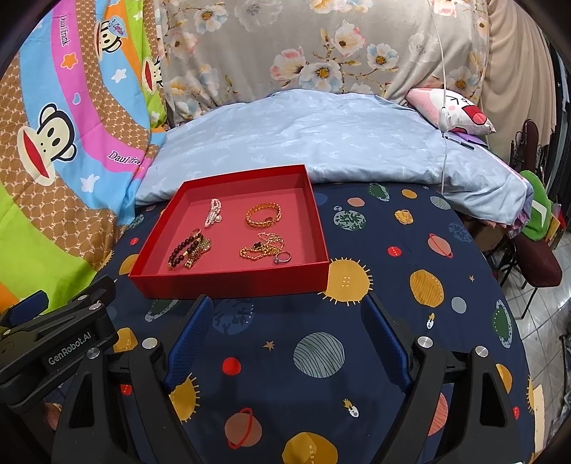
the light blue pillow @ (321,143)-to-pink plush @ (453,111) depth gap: 4.2 inches
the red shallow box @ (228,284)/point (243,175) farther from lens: Point (243,175)
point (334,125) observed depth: 25.0 inches
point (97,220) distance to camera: 13.4 inches
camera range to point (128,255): 12.8 inches
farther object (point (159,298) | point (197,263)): Point (197,263)
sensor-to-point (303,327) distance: 8.5 inches
